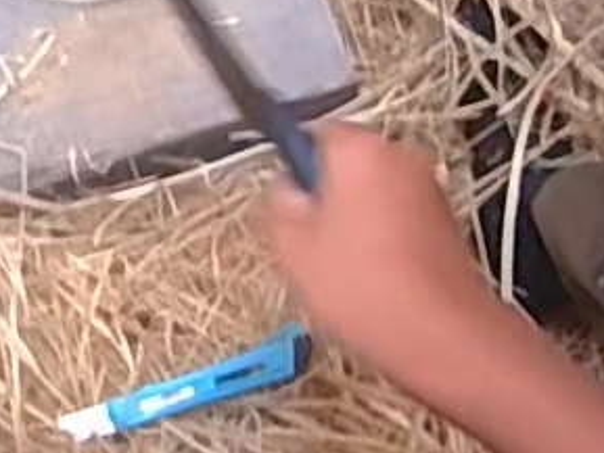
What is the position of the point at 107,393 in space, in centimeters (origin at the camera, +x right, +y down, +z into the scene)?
(-13.1, 11.3, 77.9)

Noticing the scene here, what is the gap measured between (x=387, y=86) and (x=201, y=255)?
0.592 ft

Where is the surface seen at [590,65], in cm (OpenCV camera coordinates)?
(20.9, -11.6, 85.4)

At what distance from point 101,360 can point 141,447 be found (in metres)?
0.07

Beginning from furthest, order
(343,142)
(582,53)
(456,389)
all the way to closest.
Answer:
1. (582,53)
2. (343,142)
3. (456,389)

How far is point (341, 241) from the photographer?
0.46 m

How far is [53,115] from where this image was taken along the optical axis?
81.5 centimetres

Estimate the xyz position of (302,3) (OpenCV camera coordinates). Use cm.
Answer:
(0.0, -15.8, 82.4)

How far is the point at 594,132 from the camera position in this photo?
0.86m

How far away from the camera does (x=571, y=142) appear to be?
88.0 centimetres

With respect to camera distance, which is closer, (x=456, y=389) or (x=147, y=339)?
(x=456, y=389)

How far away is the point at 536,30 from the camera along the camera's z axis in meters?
0.85

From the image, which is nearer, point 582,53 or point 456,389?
point 456,389

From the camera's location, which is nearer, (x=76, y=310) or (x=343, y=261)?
(x=343, y=261)

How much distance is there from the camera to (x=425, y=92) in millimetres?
875

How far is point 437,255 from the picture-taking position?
0.46 meters

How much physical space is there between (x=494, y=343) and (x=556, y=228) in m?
0.33

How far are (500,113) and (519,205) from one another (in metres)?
0.07

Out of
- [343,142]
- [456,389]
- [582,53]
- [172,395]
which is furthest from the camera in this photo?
[582,53]

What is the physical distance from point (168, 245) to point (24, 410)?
15.1 cm

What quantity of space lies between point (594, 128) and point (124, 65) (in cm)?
34.5

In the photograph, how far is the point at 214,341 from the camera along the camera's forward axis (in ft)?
2.60

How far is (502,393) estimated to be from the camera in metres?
0.43
